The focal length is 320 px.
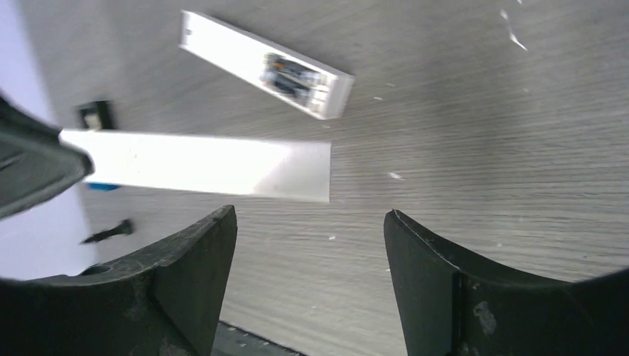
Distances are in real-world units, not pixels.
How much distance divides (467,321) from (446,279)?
0.46 inches

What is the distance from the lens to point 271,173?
0.506 feet

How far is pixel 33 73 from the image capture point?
58.6 cm

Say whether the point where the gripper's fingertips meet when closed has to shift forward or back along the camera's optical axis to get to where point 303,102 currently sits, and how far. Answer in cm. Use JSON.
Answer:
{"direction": "forward", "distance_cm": 5.9}

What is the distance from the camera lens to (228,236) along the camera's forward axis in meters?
0.136

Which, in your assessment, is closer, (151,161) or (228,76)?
(151,161)

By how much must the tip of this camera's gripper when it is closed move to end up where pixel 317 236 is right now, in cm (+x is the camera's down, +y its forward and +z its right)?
(3.0, 11.3, 0.4)

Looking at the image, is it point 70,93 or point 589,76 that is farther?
point 70,93

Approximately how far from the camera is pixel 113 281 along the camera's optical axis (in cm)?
6.3

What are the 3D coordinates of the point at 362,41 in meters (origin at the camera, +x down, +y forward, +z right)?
(-0.085, 0.198, 0.028)

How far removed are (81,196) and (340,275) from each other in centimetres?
57.3

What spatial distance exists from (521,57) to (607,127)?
4.8cm

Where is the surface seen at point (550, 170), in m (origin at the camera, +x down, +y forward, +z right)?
(-0.004, 0.157, 0.116)

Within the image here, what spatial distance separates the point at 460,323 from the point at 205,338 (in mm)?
83

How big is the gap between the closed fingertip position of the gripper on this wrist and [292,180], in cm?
1.9

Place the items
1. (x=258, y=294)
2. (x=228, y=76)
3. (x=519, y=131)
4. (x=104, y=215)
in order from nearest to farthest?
(x=519, y=131) < (x=228, y=76) < (x=258, y=294) < (x=104, y=215)

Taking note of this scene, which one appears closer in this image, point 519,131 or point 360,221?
point 519,131

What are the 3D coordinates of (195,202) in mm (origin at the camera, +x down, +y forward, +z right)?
(26, 361, -136)

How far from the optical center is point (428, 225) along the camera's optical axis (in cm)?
20.2

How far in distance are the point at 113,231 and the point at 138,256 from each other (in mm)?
473

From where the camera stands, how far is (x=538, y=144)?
157 millimetres

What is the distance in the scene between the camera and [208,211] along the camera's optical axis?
1.146ft

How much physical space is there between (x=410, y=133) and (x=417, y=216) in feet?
0.173

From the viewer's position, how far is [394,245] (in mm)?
129

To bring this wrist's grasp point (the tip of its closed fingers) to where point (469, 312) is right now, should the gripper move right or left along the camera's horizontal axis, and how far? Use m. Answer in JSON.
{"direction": "right", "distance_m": 0.036}

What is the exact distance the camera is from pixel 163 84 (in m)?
0.340

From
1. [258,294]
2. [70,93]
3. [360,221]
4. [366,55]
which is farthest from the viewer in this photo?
[70,93]
